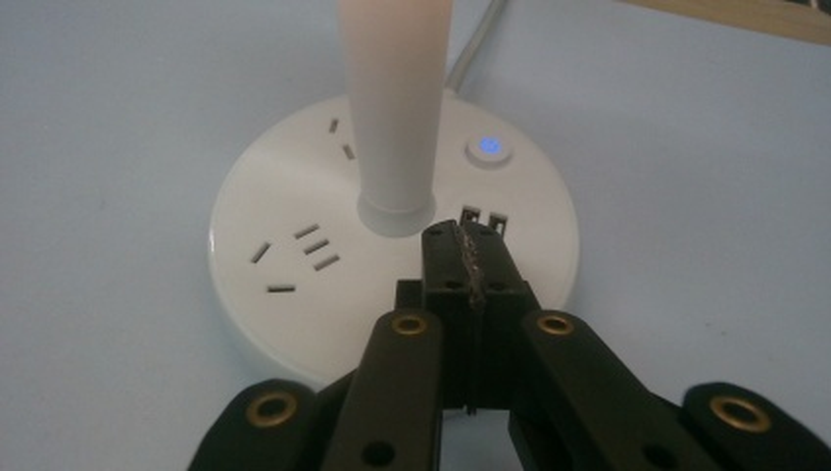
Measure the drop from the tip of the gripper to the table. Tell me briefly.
The tips are 41mm up.
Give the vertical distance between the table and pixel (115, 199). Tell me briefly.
Its height is 0mm.
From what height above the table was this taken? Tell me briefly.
The camera is at 138mm.
